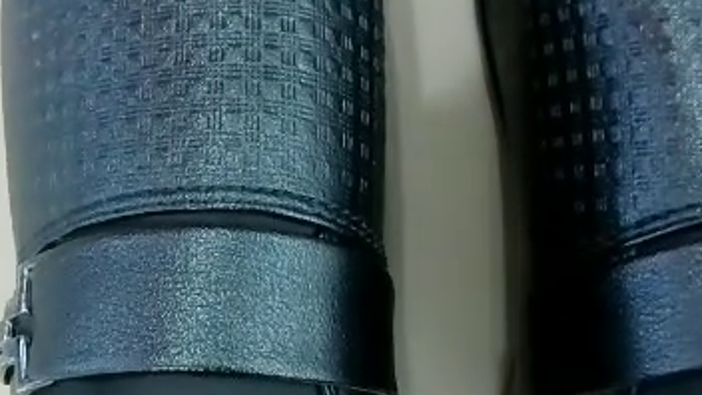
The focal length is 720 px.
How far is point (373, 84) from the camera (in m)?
0.130
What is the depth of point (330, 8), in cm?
12.3
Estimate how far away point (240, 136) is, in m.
0.113
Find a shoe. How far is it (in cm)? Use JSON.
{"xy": [198, 314], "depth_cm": 10.7}
